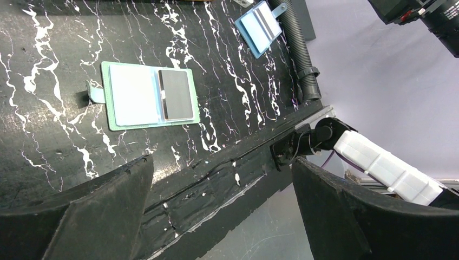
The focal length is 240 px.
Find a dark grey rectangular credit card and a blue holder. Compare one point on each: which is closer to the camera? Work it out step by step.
Dark grey rectangular credit card: at (174, 86), depth ≈ 41.0 cm
Blue holder: at (257, 24), depth ≈ 59.5 cm
Compare the depths: 41.0 < 59.5
Closer: dark grey rectangular credit card
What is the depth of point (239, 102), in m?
0.53
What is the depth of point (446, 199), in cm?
37.4
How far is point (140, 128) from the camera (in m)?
0.37
